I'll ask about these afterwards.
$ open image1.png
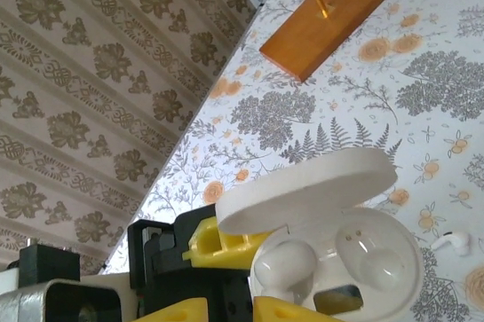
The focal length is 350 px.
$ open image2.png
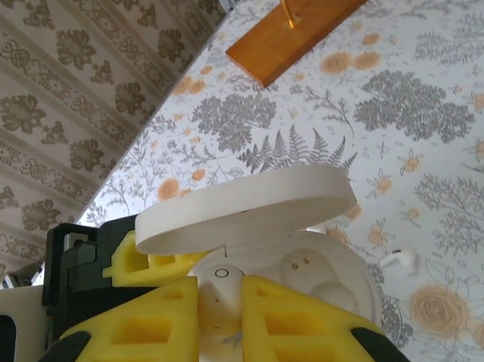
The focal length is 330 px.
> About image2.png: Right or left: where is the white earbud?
right
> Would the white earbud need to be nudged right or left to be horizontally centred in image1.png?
left
